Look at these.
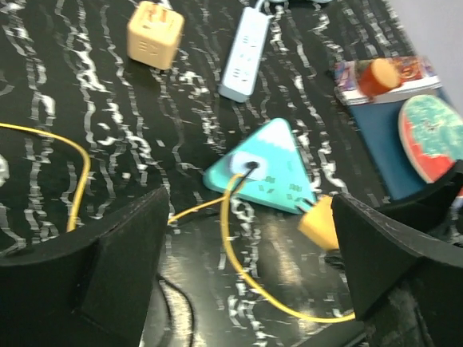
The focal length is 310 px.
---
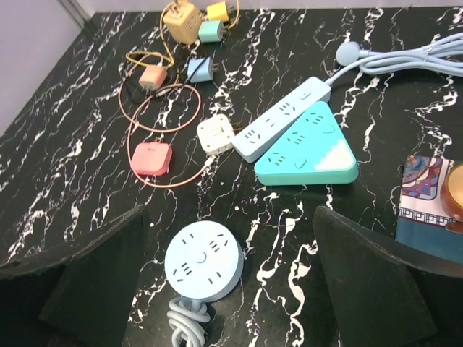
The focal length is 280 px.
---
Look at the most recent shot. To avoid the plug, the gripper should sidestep right.
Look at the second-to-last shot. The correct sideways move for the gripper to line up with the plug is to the right.
